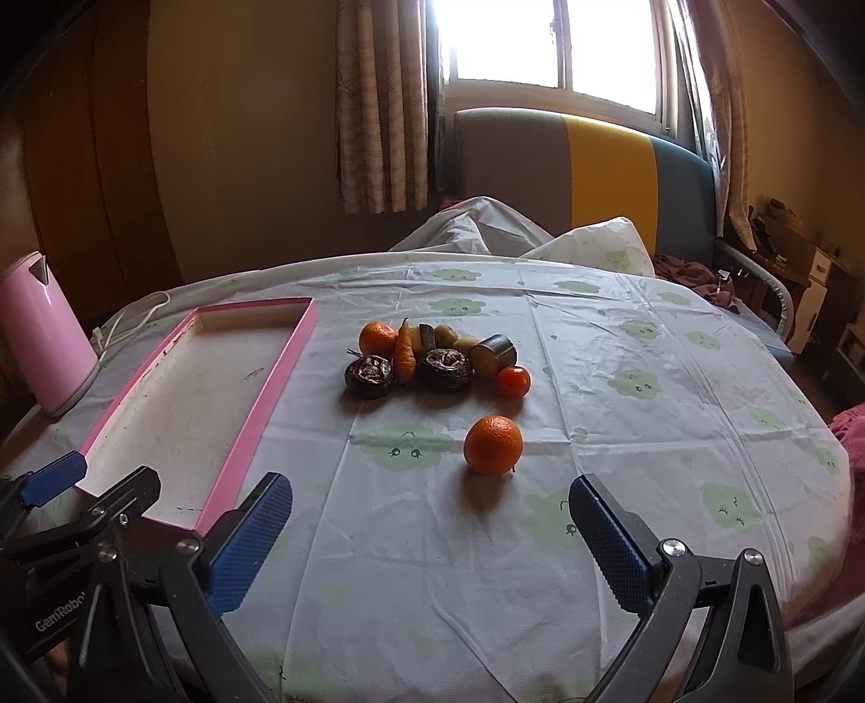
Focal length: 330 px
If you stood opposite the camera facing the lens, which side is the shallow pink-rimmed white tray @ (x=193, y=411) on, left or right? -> right
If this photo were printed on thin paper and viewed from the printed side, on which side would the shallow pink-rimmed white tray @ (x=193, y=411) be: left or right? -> left
